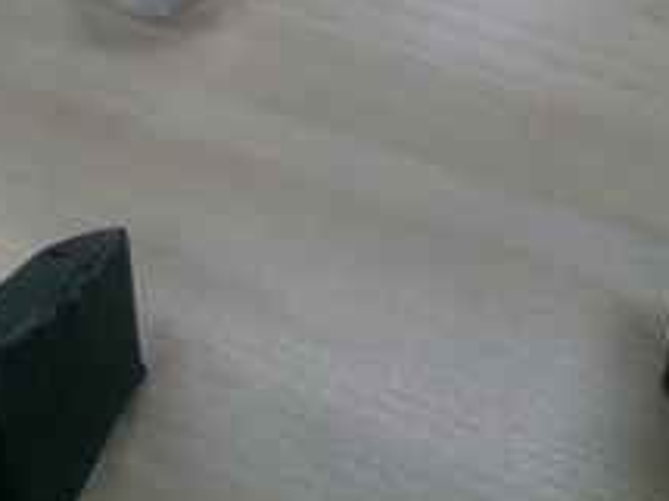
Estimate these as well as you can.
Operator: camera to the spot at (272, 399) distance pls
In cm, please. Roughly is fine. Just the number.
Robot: 10
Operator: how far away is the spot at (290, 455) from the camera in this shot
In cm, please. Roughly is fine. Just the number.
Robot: 10
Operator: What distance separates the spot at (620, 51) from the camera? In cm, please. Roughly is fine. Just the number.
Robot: 13
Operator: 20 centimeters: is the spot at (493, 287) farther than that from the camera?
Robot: No.
